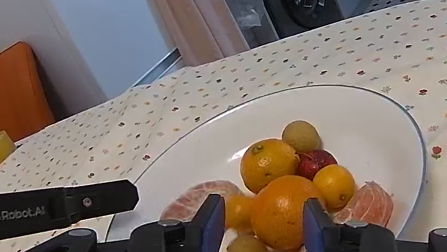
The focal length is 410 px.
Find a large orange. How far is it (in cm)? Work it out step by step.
Location: (281, 211)
Endpoints: (265, 244), (301, 177)
Size in pixels = √((301 - 265)² + (244 - 177)²) = 76 px
True size ≈ 4.1 cm
Distance = focal length × true size / size in pixels = 410 × 4.1 / 76 = 22.1 cm
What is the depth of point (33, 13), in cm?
103.5
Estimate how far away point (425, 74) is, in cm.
32.2
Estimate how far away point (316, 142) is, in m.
0.280
